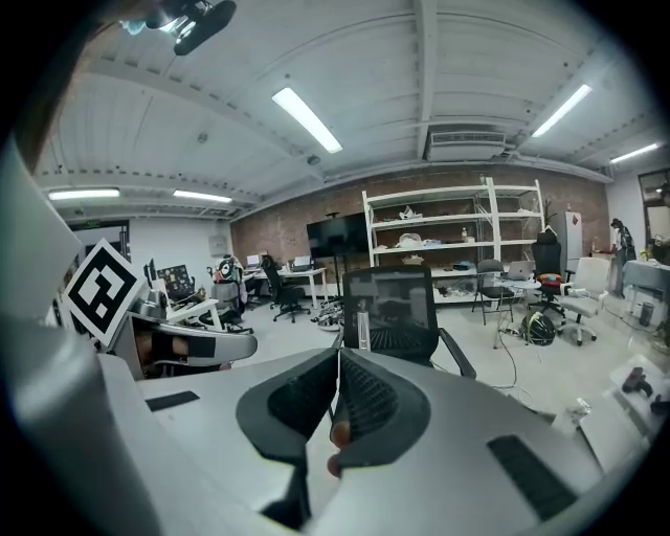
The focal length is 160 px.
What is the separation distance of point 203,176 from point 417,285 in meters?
4.08

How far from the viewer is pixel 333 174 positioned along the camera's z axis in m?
3.32

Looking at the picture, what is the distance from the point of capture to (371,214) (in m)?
2.87

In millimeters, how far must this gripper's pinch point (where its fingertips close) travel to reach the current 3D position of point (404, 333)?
806

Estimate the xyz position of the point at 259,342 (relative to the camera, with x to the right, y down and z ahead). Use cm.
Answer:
(-116.6, 103.5, 206.2)

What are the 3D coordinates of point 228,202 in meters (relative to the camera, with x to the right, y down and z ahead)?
(-3.233, -2.039, 3.888)

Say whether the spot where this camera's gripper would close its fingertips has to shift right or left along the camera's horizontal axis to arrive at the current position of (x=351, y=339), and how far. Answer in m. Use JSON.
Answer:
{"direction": "right", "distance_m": 0.073}

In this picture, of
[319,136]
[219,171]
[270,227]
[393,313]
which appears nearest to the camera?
[393,313]

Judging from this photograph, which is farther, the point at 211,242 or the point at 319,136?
the point at 211,242

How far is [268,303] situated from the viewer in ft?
12.79

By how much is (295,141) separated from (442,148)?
2481 millimetres

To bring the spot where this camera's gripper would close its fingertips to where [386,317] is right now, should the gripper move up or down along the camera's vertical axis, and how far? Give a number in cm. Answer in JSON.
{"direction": "down", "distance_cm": 19.4}

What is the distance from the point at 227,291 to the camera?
1.95 m

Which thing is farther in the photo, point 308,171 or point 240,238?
point 240,238

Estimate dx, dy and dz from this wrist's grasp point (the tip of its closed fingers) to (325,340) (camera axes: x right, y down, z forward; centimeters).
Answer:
(-18.0, 86.6, 191.0)

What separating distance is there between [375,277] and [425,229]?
260.8 centimetres

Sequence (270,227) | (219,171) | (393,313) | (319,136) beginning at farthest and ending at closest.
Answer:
(270,227) > (219,171) > (319,136) > (393,313)

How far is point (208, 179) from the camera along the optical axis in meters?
2.53

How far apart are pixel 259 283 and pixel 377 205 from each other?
3442 mm

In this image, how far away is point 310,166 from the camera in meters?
2.81

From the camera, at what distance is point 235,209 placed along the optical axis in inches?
172.71

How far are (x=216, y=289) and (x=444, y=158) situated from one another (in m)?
4.55

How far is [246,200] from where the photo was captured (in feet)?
12.34

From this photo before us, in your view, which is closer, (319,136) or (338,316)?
(319,136)

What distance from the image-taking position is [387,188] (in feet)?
9.86

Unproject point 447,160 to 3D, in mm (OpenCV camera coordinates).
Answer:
(2132, -2192, 2378)

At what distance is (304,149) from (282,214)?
6.496ft
